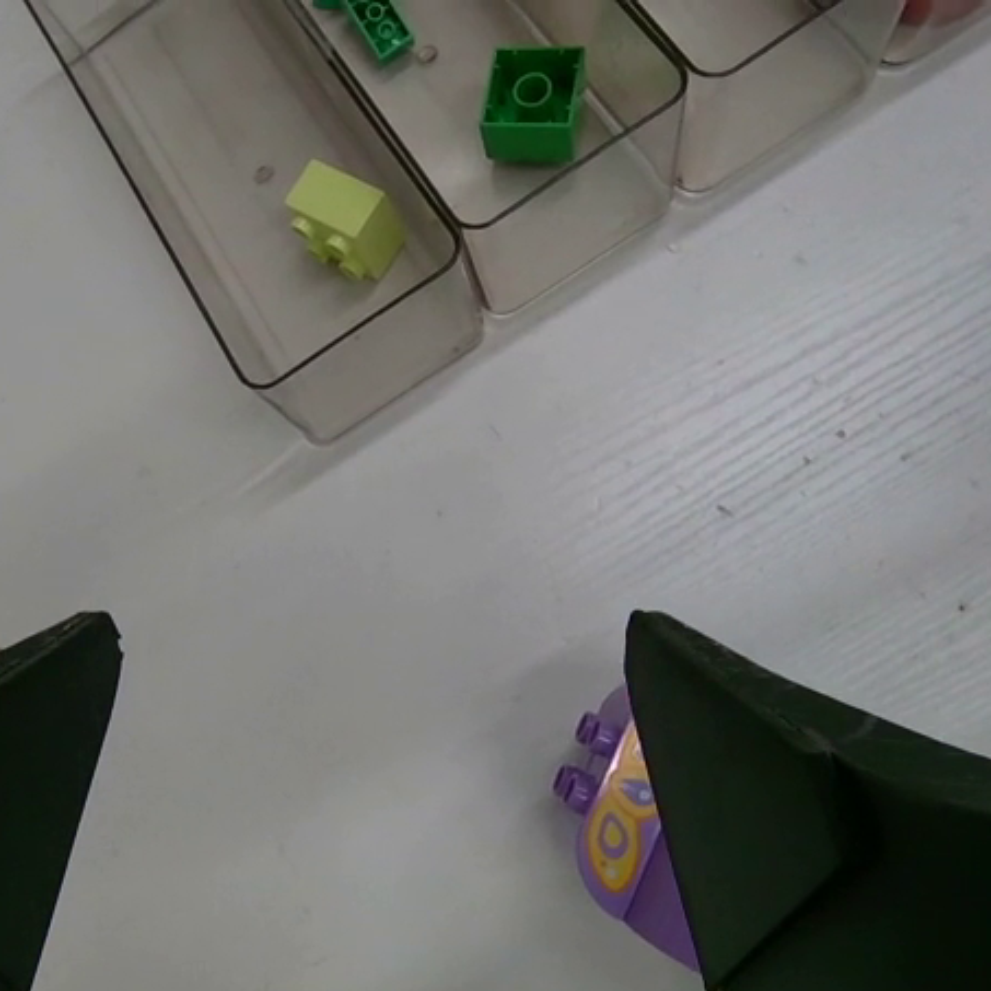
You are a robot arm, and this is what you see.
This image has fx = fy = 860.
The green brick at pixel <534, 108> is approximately 3 cm in width.
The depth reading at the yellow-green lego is 29 cm.
